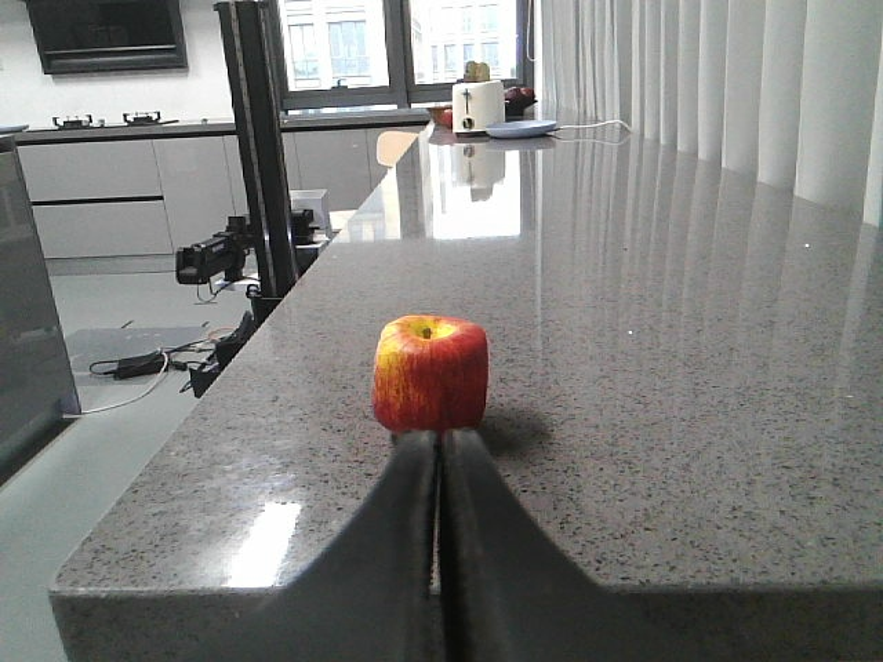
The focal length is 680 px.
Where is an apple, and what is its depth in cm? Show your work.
Position in the image: (429, 374)
Edges: (374, 374), (489, 374)
Size in pixels = 489 − 374 = 115 px
Real size ≈ 6.1 cm
Distance = focal length × real size / size in pixels = 680 × 6.1 / 115 = 36.1 cm
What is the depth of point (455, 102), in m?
2.277
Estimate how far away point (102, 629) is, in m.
0.284
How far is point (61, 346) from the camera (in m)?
2.331
